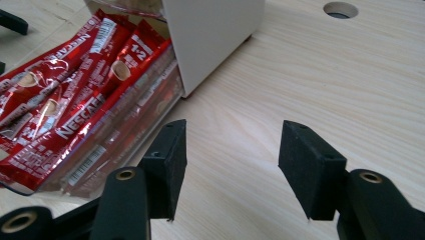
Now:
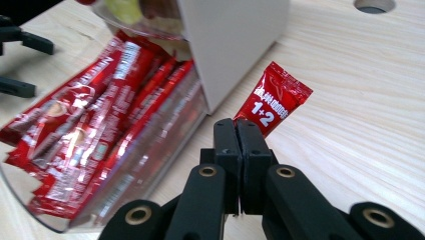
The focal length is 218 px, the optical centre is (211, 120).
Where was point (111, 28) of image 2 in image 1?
[91, 7]
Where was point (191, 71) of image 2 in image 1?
[168, 50]
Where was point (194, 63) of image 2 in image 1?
[172, 43]
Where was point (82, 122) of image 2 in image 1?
[55, 94]
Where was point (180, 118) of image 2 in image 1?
[156, 96]
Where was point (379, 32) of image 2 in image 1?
[343, 34]
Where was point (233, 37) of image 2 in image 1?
[209, 23]
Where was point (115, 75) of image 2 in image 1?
[91, 49]
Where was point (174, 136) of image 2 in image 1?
[149, 113]
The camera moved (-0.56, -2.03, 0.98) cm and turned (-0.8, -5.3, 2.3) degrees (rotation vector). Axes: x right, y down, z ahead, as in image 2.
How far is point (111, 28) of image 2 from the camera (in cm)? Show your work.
Match in image 1: (91, 7)
Lens distortion: small
Without the rotation = (91, 7) rotated by (0.8, 5.3, -2.3) degrees = (111, 13)
Shift in y = 13 - 28 = -15 px
Pixels from centre = 13 - 120 = -107 px
Depth = (focal length * move down - pixels from centre * move ahead) / shift = (218 * (-2.03) - (-107) * 0.98) / (-15) = (-442.54 - (-104.86)) / (-15) = -337.68 / (-15) = 22.5 cm
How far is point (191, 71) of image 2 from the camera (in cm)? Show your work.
Match in image 1: (168, 50)
Lens distortion: small
Without the rotation = (168, 50) rotated by (0.8, 5.3, -2.3) degrees = (186, 49)
Shift in y = 49 - 71 = -22 px
Pixels from centre = 49 - 120 = -71 px
Depth = (focal length * move down - pixels from centre * move ahead) / shift = (218 * (-2.03) - (-71) * 0.98) / (-22) = (-442.54 - (-69.58)) / (-22) = -372.96 / (-22) = 17.0 cm
